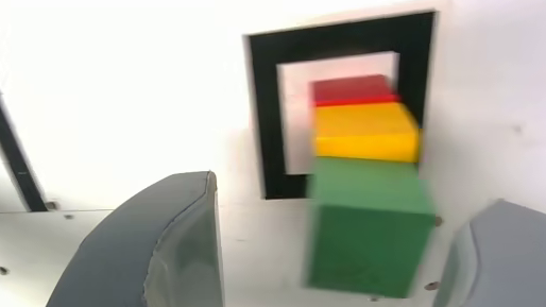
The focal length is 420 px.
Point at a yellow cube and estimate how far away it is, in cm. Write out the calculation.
Location: (361, 131)
Endpoints: (314, 132), (417, 132)
Size in pixels = 417 - 314 = 103 px
Actual size ~ 4.0 cm
Depth = focal length * actual size / size in pixels = 420 * 4.0 / 103 = 16.3 cm
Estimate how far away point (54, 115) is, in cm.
27.8
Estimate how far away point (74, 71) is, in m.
0.259
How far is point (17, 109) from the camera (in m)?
0.282
